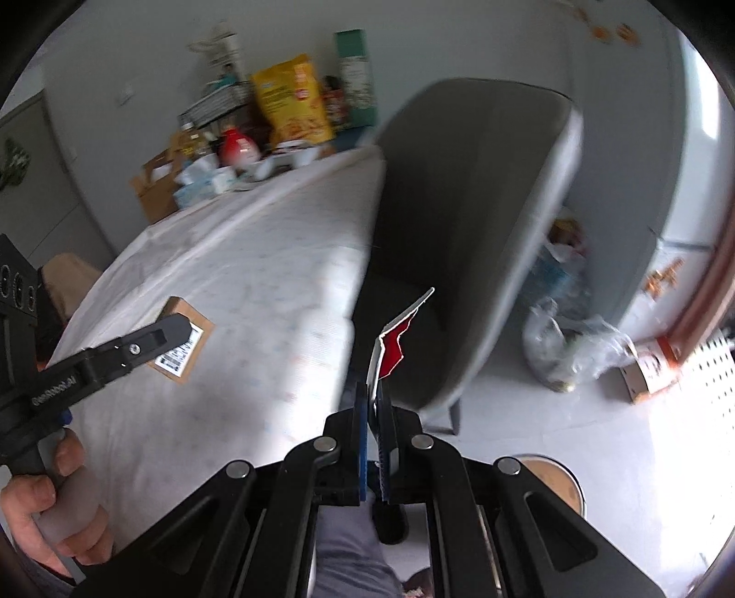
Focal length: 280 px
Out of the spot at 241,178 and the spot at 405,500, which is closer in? The spot at 405,500
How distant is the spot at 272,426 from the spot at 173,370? 7.6 cm
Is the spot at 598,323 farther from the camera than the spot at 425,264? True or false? True
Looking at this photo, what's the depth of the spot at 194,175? 52.3 cm
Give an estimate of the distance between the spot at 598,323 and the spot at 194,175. 119.2 cm
